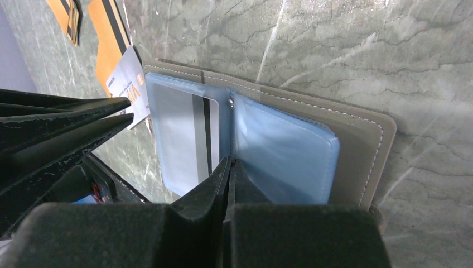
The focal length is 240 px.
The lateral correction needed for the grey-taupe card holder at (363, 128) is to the right.
